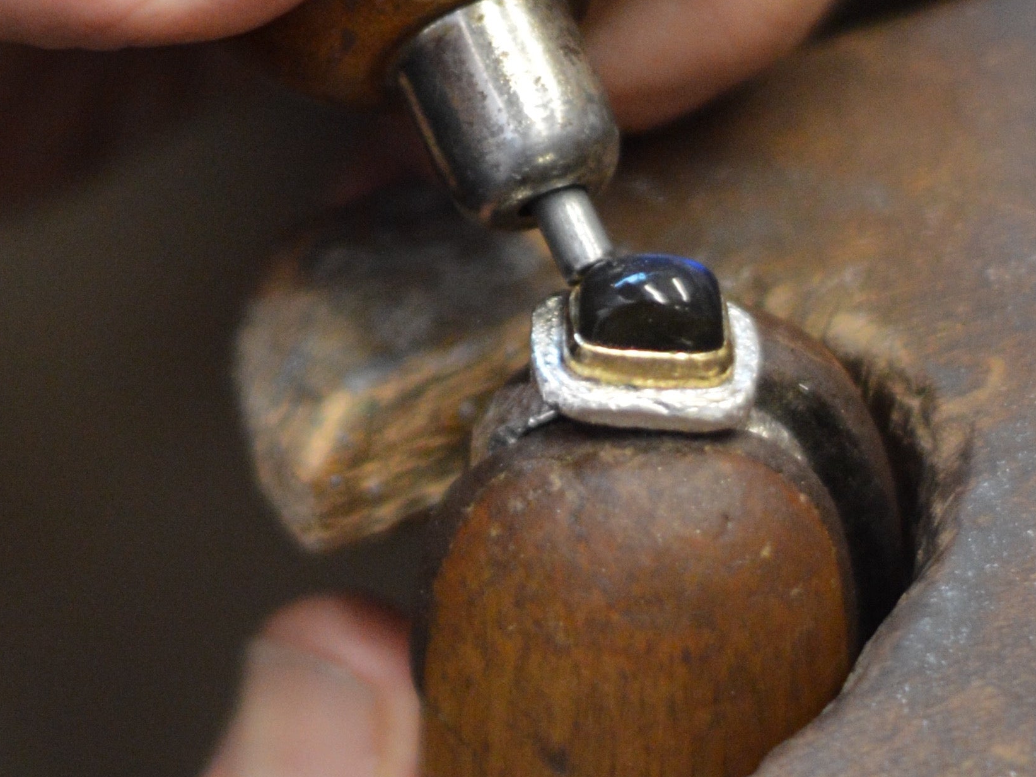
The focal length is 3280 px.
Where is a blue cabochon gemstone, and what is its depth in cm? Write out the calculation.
Location: (648, 305)
Endpoints: (573, 301), (723, 312)
Apparent span = sqrt((723 - 573)^2 + (312 - 301)^2) = 150 px
Actual span: about 1.1 cm
Depth = focal length * actual span / apparent span = 3280 * 1.1 / 150 = 24.1 cm
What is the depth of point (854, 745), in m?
0.227
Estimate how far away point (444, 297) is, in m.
0.265
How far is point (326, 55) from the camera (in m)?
0.251
